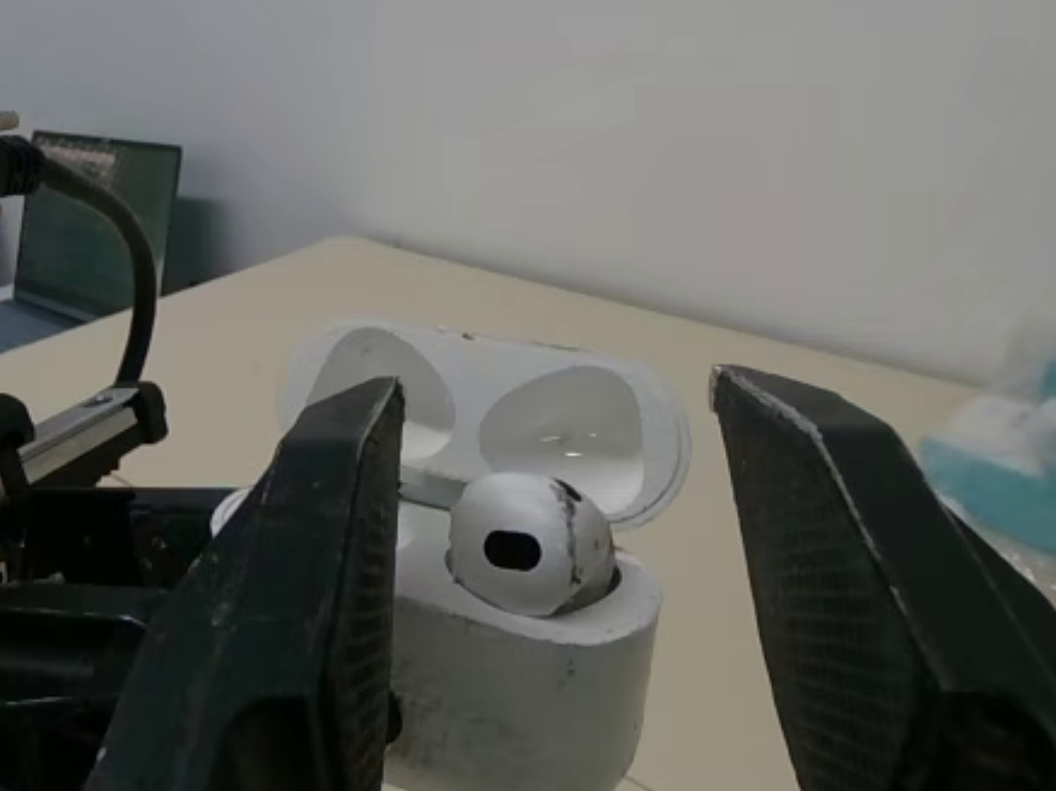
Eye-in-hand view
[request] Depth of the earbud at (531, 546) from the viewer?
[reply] 4 in
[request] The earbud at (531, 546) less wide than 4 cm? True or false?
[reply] true
